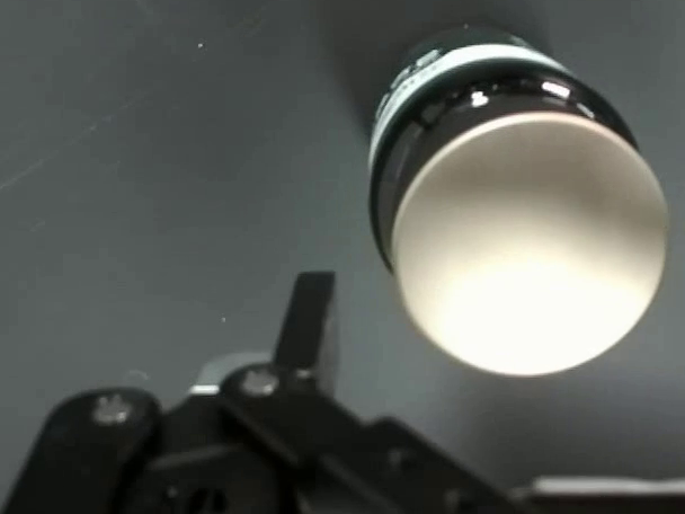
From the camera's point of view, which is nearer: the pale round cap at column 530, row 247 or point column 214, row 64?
It's the pale round cap at column 530, row 247.
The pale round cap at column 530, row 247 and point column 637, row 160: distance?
Straight line: 1.0 inches.
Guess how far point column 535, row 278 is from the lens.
Depth: 6.2 inches.
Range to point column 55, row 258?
Roughly 11.4 inches from the viewpoint.
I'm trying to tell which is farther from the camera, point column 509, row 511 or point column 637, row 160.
The farther one is point column 637, row 160.
